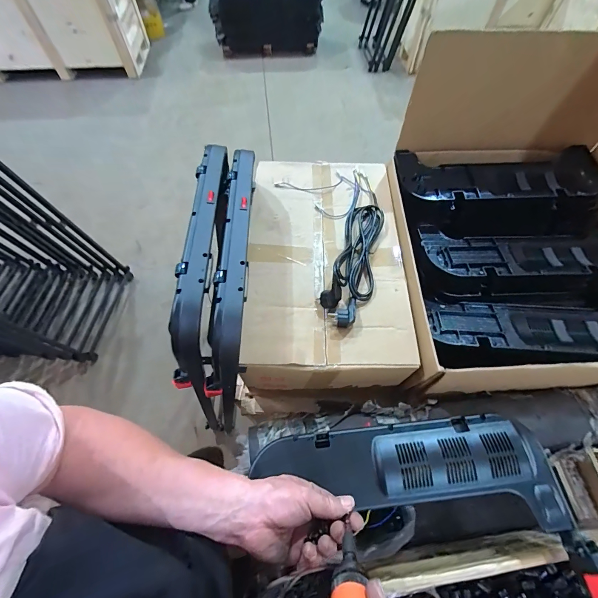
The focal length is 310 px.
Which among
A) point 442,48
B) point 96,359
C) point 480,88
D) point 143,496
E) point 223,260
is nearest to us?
point 143,496

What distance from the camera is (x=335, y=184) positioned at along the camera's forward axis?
2.545 ft

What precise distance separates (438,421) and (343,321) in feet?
0.762

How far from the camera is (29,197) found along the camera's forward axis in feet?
4.123

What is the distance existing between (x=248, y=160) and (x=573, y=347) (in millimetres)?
745

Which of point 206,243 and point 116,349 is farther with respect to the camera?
point 116,349

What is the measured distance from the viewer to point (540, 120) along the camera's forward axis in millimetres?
748

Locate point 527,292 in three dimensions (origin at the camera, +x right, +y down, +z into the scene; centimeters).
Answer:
(50.3, -1.6, 67.8)

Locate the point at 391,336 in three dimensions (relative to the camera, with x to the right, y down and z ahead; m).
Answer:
(0.177, 0.071, 0.599)

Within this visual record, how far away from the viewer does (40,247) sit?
155.6 centimetres

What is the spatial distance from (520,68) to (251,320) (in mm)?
766

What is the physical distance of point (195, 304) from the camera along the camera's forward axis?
1.661ft

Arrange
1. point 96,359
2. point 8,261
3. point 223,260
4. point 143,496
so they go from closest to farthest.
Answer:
point 143,496 → point 223,260 → point 96,359 → point 8,261

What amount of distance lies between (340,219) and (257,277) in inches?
9.60

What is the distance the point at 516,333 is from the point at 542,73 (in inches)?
22.16

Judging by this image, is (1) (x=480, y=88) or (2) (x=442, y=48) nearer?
(2) (x=442, y=48)

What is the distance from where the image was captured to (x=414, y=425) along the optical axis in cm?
53.9

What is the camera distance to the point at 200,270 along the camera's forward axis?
0.513 m

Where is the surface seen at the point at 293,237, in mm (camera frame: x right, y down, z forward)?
(-13, -141, 705)

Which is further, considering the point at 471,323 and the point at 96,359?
the point at 96,359

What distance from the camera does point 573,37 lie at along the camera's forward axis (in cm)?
58.6

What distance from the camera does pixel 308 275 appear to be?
0.662m

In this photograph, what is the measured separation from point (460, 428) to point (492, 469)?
0.068 m
